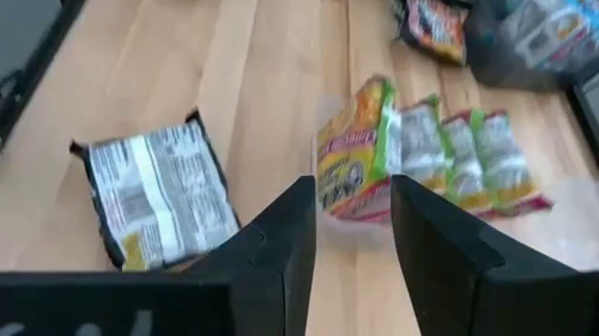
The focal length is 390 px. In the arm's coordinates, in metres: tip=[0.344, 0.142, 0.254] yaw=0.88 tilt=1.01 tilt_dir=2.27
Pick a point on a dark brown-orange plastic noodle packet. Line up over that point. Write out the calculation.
Dark brown-orange plastic noodle packet: pixel (153, 170)
Spot straight below the gripper: (245, 331)
Error right in the picture ≈ -0.097 m
Error up in the picture ≈ 0.112 m
Picture right, in the arm's axes = (cos(yaw), sin(yaw)) = (cos(0.88), sin(0.88)) = (0.637, 0.771)
Picture up, in the arm's axes = (-sin(yaw), cos(yaw)) = (-0.771, 0.637)
Move = error right · picture right + error up · picture up = -0.097 · (0.637, 0.771) + 0.112 · (-0.771, 0.637) = (-0.148, -0.003) m
Target = tip + move = (0.344, 0.142) + (-0.148, -0.003) = (0.196, 0.139) m
Distance to move = √((-0.148)² + (-0.003)²) = 0.148 m
Lined up already (within 0.02 m)? 0.148 ≥ 0.02, so no
